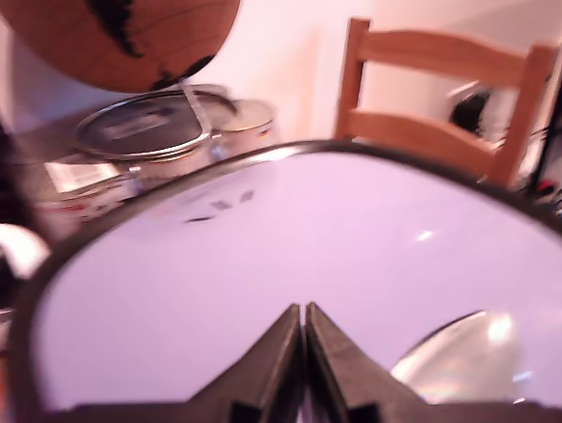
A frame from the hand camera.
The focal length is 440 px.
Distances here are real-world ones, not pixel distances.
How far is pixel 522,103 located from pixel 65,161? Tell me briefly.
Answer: About 58.8 cm apart.
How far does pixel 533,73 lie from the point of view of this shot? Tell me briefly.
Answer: Estimated at 55.4 cm.
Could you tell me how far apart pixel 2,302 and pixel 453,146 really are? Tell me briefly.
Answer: I get 61.9 cm.
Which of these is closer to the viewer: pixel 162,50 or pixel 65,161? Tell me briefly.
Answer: Should be pixel 162,50.
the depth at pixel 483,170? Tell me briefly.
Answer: Maybe 64.8 cm.
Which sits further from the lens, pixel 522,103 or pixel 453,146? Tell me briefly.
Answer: Pixel 453,146 is more distant.
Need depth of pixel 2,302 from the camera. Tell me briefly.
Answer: The depth is 39.3 cm.
